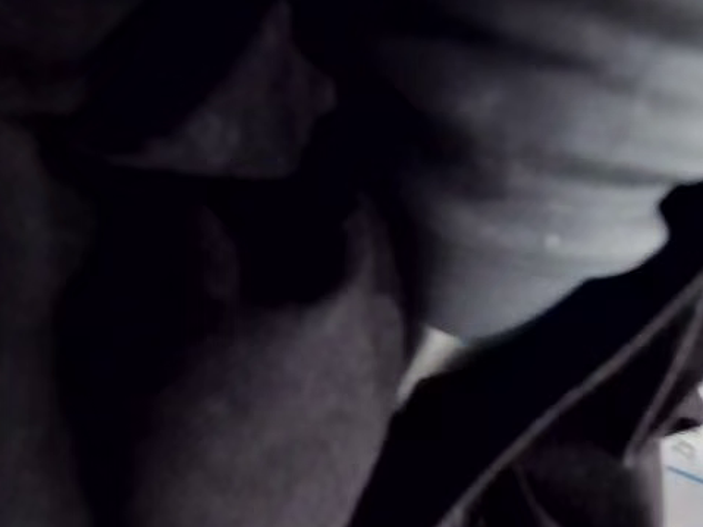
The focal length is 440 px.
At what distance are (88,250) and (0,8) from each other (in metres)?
0.053

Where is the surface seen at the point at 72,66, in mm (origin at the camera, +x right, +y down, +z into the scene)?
(-54, -38, 84)

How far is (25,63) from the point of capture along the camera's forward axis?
3.20 inches

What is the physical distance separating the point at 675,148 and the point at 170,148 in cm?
7.4

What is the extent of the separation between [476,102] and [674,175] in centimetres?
2.6

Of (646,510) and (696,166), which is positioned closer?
(696,166)

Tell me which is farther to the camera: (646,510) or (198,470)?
(646,510)

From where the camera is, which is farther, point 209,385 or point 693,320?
point 693,320

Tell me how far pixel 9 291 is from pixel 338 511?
54 millimetres

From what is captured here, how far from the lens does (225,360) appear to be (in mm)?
55

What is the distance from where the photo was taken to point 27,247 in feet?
0.213

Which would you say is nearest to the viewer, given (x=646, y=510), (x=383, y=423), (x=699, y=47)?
(x=699, y=47)

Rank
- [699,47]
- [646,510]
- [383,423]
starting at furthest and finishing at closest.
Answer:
[646,510] → [383,423] → [699,47]

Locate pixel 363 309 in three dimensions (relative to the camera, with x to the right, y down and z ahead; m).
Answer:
(0.002, 0.006, 0.064)

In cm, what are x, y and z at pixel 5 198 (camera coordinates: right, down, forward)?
(-5.2, -1.0, 6.6)

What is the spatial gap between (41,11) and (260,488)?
9.3cm

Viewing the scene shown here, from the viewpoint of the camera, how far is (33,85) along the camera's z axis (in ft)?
0.264

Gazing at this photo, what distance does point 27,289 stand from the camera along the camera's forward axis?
0.063 m

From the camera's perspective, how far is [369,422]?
0.210ft

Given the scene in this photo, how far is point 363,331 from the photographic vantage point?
0.064m

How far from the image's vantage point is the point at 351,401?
0.062m

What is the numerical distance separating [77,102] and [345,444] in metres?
0.077

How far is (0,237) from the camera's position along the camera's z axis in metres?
0.064
